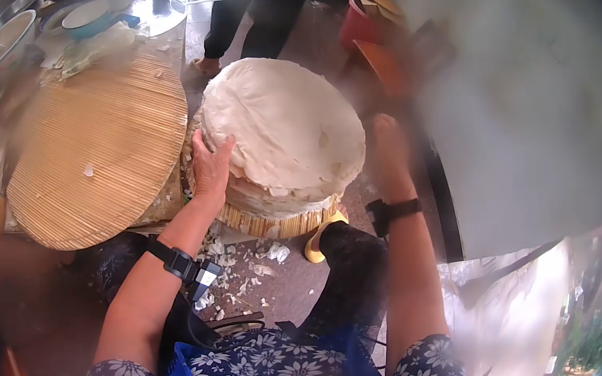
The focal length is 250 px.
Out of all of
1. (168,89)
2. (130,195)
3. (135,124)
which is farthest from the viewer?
(168,89)

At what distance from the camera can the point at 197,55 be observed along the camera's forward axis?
966mm

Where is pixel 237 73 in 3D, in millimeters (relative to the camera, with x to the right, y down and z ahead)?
(-132, -248, 474)

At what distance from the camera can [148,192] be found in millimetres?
321

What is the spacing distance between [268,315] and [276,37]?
0.942 m

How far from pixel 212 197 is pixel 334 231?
0.461 meters

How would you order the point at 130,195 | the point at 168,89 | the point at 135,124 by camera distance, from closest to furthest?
the point at 130,195
the point at 135,124
the point at 168,89

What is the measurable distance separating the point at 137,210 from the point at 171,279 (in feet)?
0.388

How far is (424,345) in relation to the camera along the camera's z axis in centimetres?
21.8

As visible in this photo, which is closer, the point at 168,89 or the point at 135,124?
the point at 135,124

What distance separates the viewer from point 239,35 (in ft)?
2.775

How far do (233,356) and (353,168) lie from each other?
411 mm

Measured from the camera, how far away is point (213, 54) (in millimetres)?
885

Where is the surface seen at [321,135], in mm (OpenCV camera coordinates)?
(42, -108, 498)

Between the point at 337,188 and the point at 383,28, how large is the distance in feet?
3.718

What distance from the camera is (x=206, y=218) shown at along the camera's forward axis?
1.084 feet

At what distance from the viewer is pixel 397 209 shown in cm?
40.2

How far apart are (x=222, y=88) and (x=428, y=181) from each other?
1.162 meters

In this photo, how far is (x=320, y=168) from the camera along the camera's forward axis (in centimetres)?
46.3

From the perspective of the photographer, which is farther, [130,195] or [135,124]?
[135,124]

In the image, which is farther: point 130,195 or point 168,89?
point 168,89

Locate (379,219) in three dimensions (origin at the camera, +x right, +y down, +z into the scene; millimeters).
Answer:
(145, 59, 433)

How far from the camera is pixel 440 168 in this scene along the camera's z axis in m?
1.176
